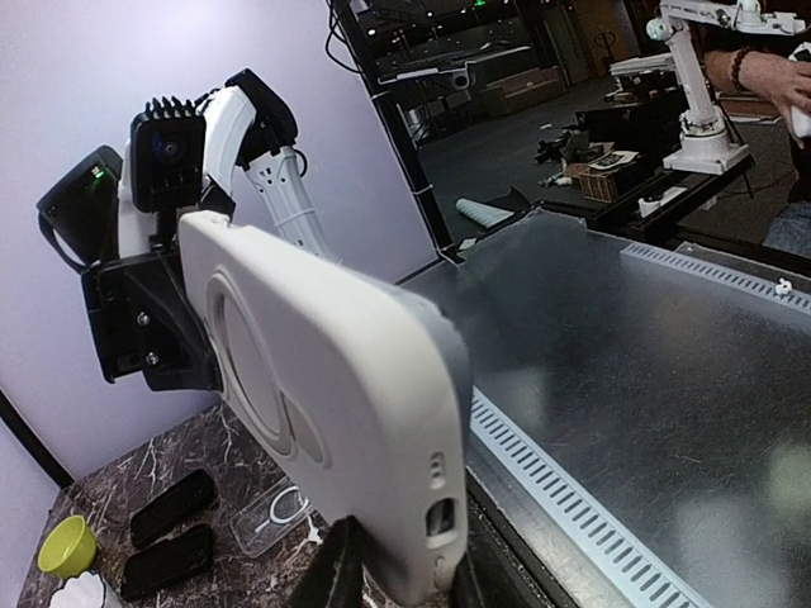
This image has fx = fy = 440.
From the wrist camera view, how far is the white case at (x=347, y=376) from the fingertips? My estimate: 2.0 in.
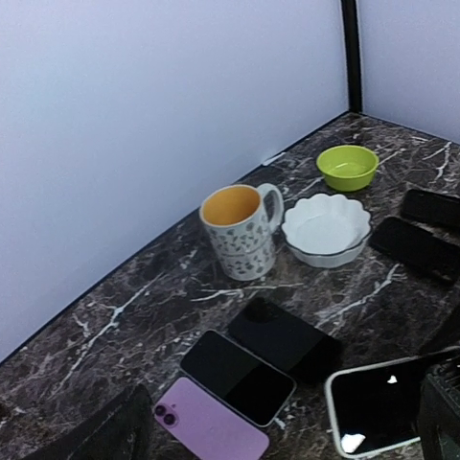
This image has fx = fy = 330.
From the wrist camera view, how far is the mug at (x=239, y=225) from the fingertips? My estimate: 12.8 in.
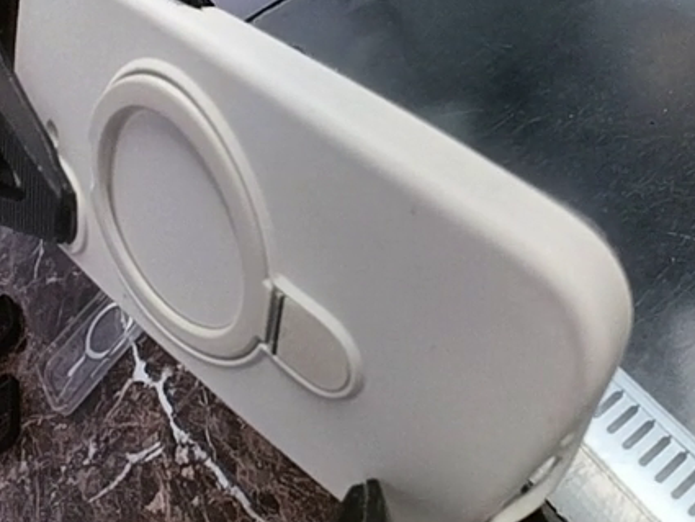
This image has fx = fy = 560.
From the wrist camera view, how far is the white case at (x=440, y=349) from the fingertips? My estimate: 1.7 in.
